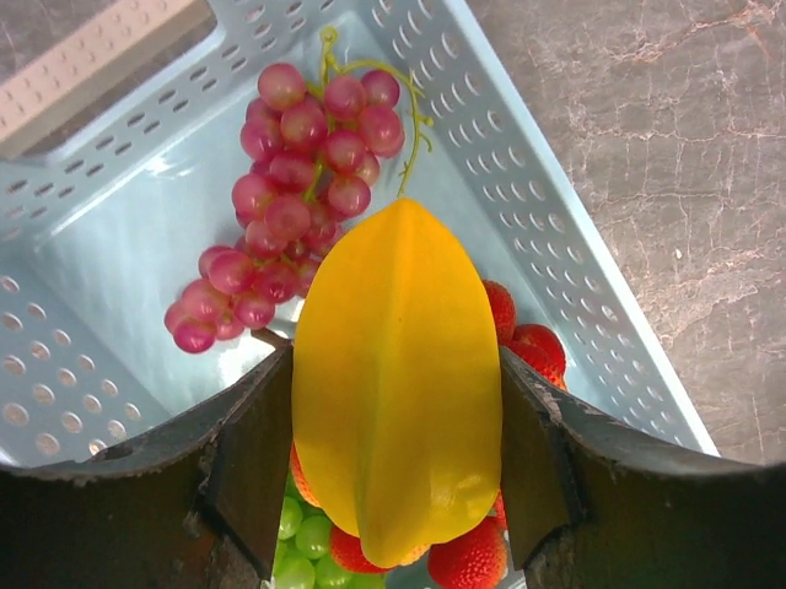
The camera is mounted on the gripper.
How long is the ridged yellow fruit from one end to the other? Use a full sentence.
Based on the photo, the length of the ridged yellow fruit is estimated at 8.6 centimetres.
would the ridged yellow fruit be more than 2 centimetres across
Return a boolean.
True
